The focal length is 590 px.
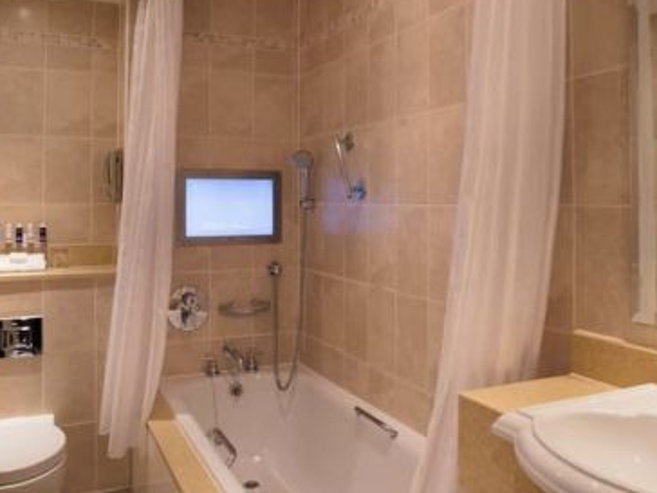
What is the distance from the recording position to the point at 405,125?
2167 mm

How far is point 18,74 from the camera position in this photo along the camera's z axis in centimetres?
275

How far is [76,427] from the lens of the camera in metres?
2.76

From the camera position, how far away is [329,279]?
278 cm

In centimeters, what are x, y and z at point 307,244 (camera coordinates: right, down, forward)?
(-10, -2, 295)

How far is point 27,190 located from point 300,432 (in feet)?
5.66

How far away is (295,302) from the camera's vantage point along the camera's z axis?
10.0ft

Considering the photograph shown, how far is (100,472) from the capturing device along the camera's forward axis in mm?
2822

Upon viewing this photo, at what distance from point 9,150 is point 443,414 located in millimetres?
2367

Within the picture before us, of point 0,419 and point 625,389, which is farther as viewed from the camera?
point 0,419

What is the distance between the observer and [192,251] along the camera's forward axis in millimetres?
2851

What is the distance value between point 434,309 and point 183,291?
4.11 feet

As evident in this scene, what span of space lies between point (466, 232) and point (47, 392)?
2136mm

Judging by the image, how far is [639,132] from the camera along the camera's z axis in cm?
135

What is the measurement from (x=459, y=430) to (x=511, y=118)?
29.5 inches

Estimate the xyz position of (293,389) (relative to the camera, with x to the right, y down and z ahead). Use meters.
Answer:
(-0.17, 0.67, 2.90)

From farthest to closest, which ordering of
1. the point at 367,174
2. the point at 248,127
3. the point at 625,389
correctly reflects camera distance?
the point at 248,127 → the point at 367,174 → the point at 625,389

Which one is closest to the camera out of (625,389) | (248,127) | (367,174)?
(625,389)

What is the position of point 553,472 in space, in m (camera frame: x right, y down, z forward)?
(0.33, 0.33, 0.91)

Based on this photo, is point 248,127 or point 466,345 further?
point 248,127

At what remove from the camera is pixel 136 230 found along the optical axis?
2.25 m

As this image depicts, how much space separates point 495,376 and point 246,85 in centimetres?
195
